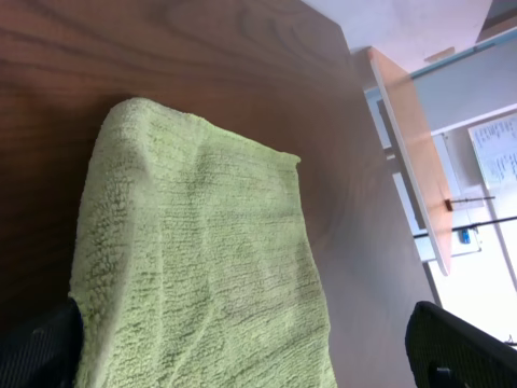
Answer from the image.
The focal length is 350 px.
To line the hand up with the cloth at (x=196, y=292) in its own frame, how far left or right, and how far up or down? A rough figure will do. left: 3 cm / down: 7 cm
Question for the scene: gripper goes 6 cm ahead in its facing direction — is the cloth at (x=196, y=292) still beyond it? yes
